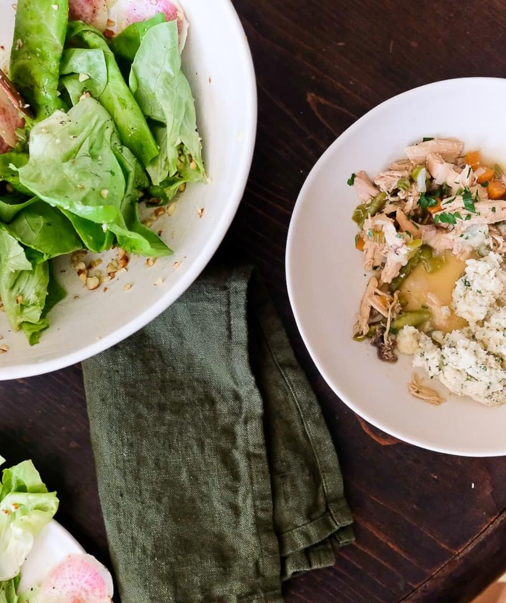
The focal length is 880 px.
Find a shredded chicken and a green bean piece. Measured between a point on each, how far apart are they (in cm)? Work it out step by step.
Shredded chicken: at (435, 148), depth ~ 56.9 cm
Green bean piece: at (411, 319), depth ~ 58.3 cm
Offset across the image ~ 11.2 cm
Depth offset = 58.3 - 56.9 = 1.4 cm
Straight-line distance = sqrt(offset across the image**2 + depth offset**2) = sqrt(11.2**2 + 1.4**2) = 11.3 cm
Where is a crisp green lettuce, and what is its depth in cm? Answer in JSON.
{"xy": [165, 101], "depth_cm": 51.2}
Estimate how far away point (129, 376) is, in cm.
60.8
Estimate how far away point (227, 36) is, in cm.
49.5
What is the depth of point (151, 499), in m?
0.602
